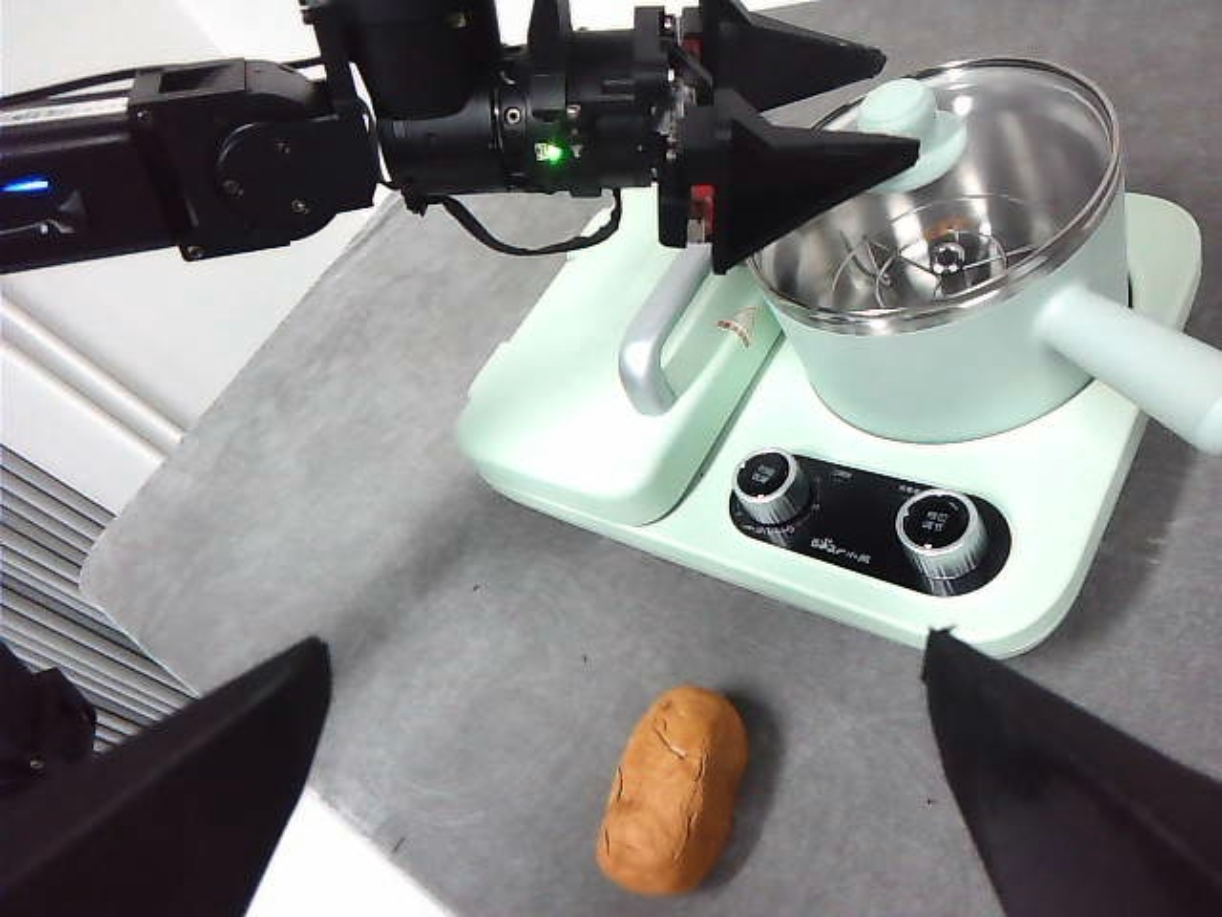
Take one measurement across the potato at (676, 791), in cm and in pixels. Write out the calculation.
Physical size ~ 5.7 cm
Edge pixels: (615, 775), (735, 807)
Apparent size = sqrt((735 - 615)**2 + (807 - 775)**2) = 124 px
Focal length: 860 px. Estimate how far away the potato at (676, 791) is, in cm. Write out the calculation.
Distance = focal length * physical size / apparent size = 860 * 5.7 / 124 = 39.5 cm
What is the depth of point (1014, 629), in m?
0.34
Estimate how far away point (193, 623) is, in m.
0.69
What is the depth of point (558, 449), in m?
0.47
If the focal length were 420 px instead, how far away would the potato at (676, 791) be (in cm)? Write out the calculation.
Distance = focal length * physical size / apparent size = 420 * 5.7 / 124 = 19.3 cm
